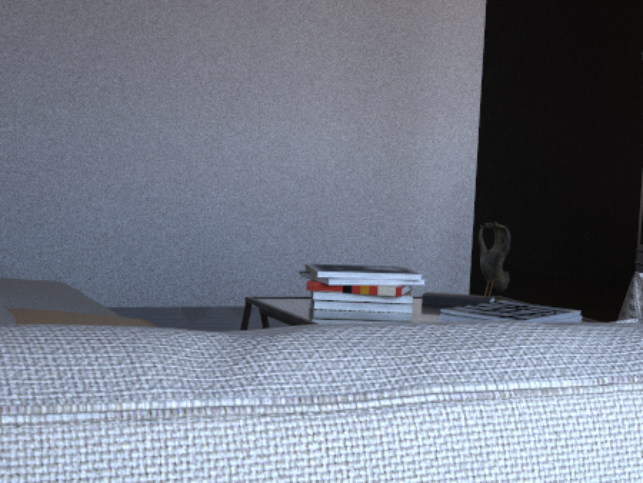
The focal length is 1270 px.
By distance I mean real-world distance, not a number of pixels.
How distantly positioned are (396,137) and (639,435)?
5633 millimetres

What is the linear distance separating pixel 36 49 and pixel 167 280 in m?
1.22

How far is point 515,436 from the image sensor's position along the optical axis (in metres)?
0.94

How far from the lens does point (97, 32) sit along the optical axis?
599cm

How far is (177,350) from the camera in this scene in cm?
94

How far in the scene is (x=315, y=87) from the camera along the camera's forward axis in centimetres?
639

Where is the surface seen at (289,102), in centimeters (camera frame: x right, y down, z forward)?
(-15, -69, 634)

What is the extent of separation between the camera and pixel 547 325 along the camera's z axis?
109cm

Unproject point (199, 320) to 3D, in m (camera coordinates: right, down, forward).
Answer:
(-0.54, 0.36, 5.78)

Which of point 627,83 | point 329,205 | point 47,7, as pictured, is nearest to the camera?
point 47,7

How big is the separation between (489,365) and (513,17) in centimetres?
870

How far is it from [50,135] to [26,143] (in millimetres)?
113

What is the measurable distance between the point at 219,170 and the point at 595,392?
533cm

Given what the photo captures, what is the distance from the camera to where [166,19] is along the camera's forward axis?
20.0 ft

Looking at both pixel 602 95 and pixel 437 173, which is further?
pixel 602 95

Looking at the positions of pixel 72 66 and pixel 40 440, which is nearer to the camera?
pixel 40 440

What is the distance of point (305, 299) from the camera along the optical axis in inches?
132

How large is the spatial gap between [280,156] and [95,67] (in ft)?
3.21

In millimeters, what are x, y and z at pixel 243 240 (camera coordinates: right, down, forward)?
(-377, -3, 6321)

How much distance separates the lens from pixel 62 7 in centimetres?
592

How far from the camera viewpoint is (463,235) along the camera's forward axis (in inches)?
266

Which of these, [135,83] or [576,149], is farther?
[576,149]

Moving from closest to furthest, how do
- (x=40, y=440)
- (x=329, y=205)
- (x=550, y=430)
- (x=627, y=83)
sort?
(x=40, y=440)
(x=550, y=430)
(x=329, y=205)
(x=627, y=83)
